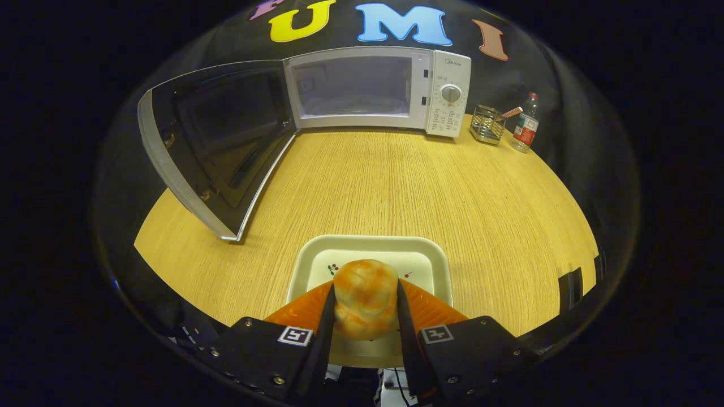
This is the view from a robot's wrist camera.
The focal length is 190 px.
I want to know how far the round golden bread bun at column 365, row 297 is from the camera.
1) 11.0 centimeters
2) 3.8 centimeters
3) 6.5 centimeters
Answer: 1
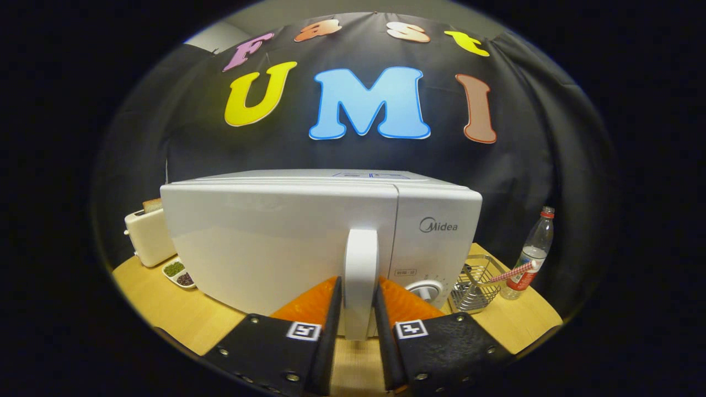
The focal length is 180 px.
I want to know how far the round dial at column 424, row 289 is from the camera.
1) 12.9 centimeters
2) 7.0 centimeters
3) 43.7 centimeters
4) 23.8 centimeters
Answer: 1
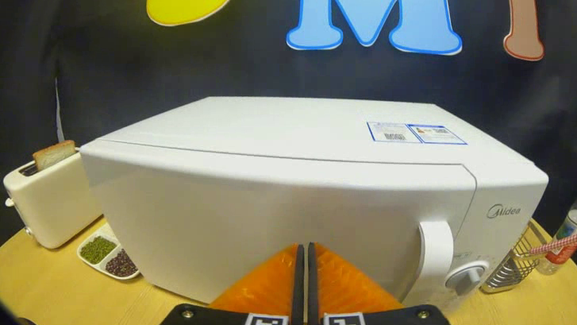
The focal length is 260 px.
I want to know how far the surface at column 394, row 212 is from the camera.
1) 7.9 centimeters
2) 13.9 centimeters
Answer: 2
